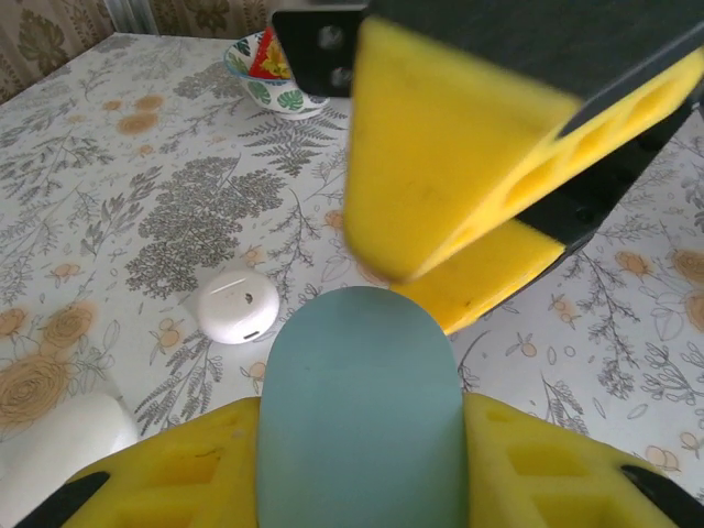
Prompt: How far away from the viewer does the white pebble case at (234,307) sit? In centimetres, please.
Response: 24.2 cm

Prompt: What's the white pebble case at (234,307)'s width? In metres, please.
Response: 0.047 m

